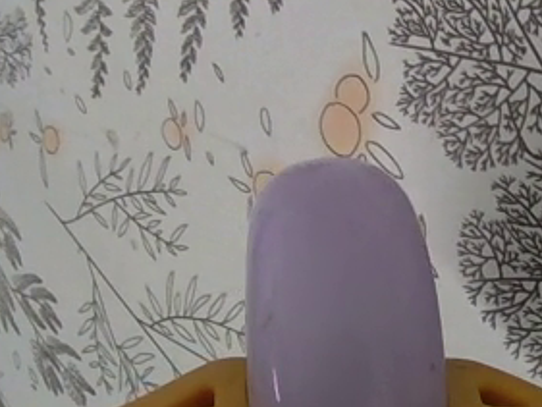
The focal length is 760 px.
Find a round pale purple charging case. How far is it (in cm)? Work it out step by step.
Pixel: (338, 361)
Edges: (248, 376), (447, 368)
Span in the image = √((447 − 248)² + (376 − 368)²) = 199 px
True span ≈ 1.9 cm
Depth = focal length × true span / span in the image = 760 × 1.9 / 199 = 7.3 cm
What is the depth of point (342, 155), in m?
0.149
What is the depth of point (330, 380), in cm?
7.0
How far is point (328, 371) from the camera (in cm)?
7.0
